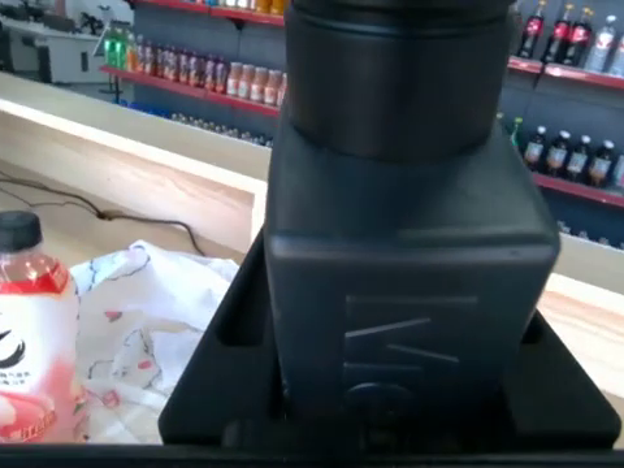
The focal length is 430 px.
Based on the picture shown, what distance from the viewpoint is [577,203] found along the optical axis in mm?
1884

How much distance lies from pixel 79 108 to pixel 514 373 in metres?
0.801

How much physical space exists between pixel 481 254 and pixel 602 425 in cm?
3.8

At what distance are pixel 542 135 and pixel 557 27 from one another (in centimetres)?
46.0

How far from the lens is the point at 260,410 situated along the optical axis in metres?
0.068

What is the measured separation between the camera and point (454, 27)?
0.171ft

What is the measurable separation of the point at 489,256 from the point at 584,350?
0.551 metres

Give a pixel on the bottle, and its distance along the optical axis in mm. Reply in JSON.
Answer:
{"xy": [14, 339], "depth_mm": 271}

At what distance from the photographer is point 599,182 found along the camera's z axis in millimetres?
1719

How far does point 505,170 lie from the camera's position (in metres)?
0.060

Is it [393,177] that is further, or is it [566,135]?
[566,135]

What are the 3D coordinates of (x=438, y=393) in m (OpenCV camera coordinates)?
(0.021, 0.027, 0.070)

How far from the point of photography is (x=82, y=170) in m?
0.774

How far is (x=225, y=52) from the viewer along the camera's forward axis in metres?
2.471

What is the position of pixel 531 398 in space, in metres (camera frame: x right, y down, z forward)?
(0.036, 0.027, 0.068)

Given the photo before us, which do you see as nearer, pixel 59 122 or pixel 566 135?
pixel 59 122

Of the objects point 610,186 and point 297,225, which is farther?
point 610,186

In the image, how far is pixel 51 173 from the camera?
0.818 metres
